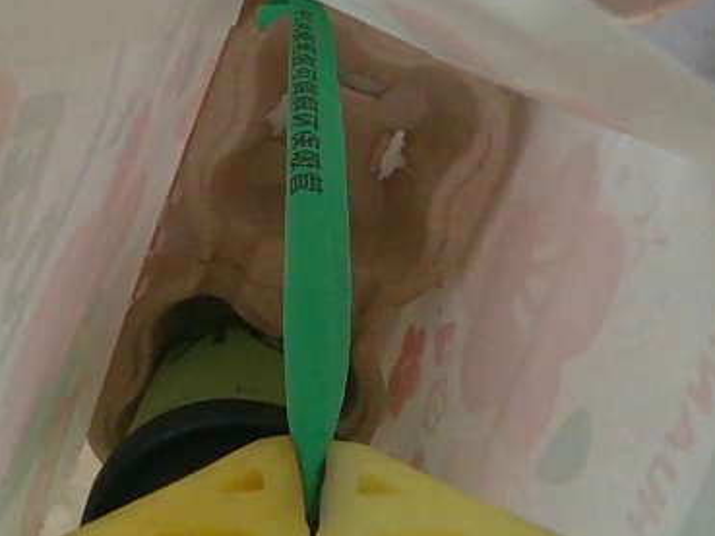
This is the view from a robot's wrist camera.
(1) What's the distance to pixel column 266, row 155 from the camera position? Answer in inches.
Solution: Around 11.1 in.
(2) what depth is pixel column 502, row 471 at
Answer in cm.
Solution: Around 20.1 cm.
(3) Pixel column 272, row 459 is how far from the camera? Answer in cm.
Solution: Around 8.7 cm.
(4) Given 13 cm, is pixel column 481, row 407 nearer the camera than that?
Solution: No.
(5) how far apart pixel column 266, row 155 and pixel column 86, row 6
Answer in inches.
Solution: Around 7.4 in.
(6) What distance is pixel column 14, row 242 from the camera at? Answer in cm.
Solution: Around 10.6 cm.
